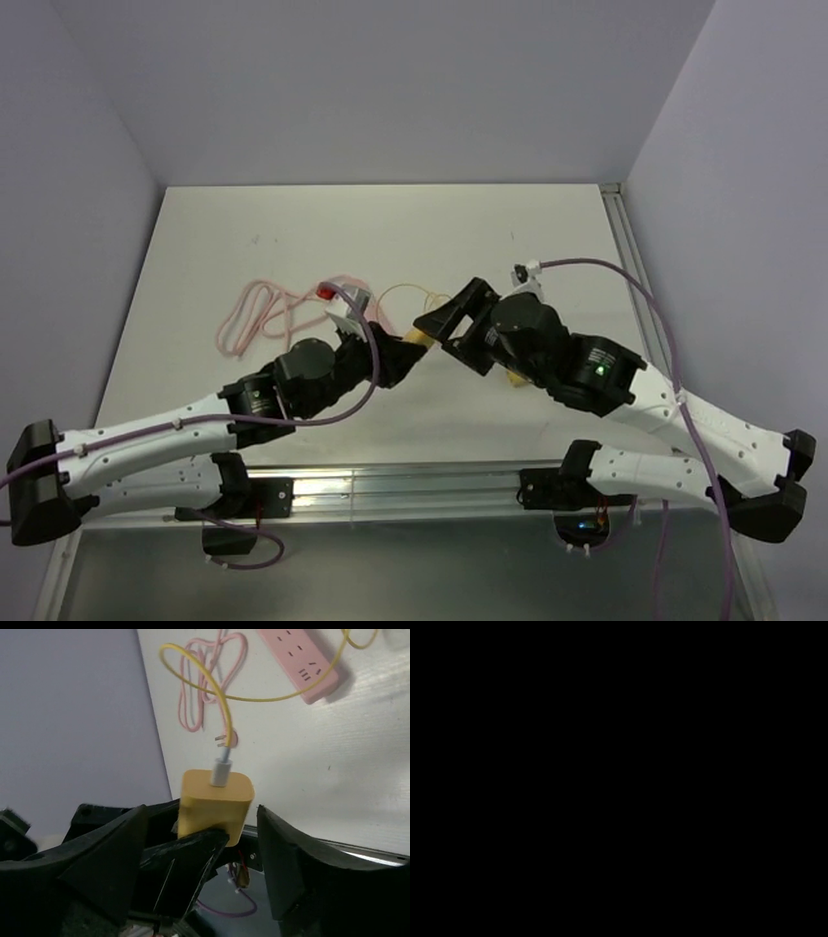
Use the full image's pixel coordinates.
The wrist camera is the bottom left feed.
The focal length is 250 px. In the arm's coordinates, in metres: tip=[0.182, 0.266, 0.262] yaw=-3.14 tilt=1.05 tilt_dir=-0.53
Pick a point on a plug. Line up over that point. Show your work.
Plug: at (214, 799)
Where the gripper would land: (201, 812)
Offset right in the image ≈ 0.008 m
Offset up in the image ≈ 0.011 m
Image right, in the arm's axes = (cos(yaw), sin(yaw)) = (cos(-3.14), sin(-3.14)) = (-1.000, -0.002)
Image up, in the arm's axes = (-sin(yaw), cos(yaw)) = (0.002, -1.000)
Move = offset right × image right + offset up × image up = 0.008 × (-1.000, -0.002) + 0.011 × (0.002, -1.000) = (-0.008, -0.011) m
New position = tip + move = (0.182, 0.266) + (-0.008, -0.011) = (0.174, 0.255) m
Length of the move = √((-0.008)² + (-0.011)²) = 0.014 m
Lined up before the move (within 0.02 m)? 0.014 < 0.02, so yes
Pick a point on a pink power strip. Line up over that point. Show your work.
Pink power strip: at (301, 661)
Where the gripper would land: (201, 812)
Offset right in the image ≈ -0.118 m (as if seen from straight overhead; perspective puts the point's pixel right of the landing spot)
Offset up in the image ≈ 0.086 m
Image right, in the arm's axes = (cos(yaw), sin(yaw)) = (cos(-3.14), sin(-3.14)) = (-1.000, -0.002)
Image up, in the arm's axes = (-sin(yaw), cos(yaw)) = (0.002, -1.000)
Move = offset right × image right + offset up × image up = -0.118 × (-1.000, -0.002) + 0.086 × (0.002, -1.000) = (0.118, -0.086) m
New position = tip + move = (0.182, 0.266) + (0.118, -0.086) = (0.300, 0.180) m
Length of the move = √(0.118² + (-0.086)²) = 0.146 m
Lined up before the move (within 0.02 m)? 0.146 ≥ 0.02, so no
